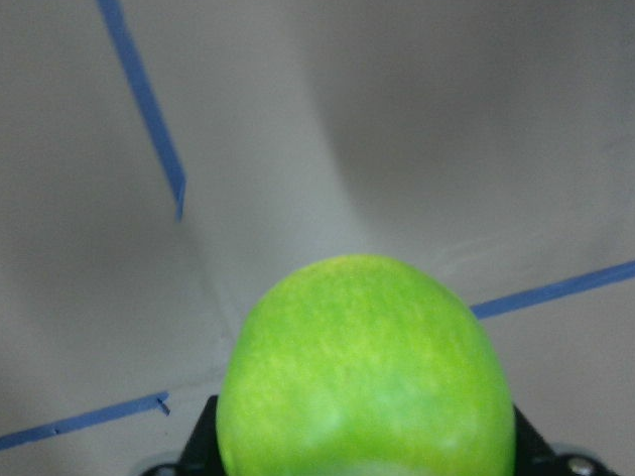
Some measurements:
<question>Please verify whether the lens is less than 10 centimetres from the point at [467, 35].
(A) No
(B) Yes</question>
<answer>A</answer>
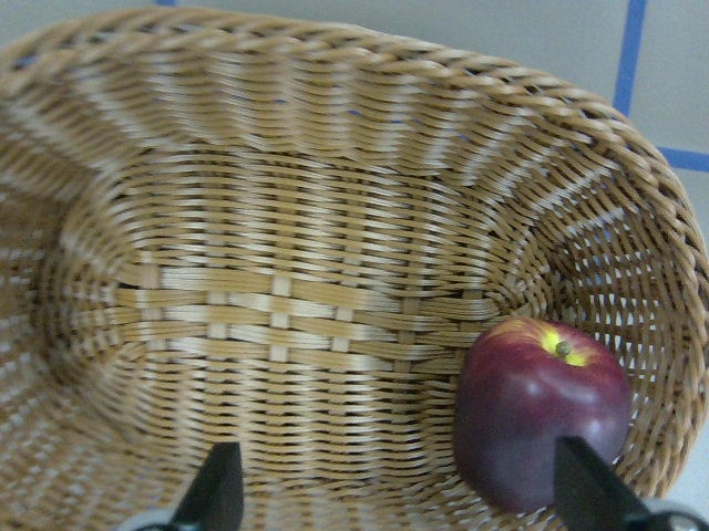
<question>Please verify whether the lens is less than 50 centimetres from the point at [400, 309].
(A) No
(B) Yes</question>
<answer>B</answer>
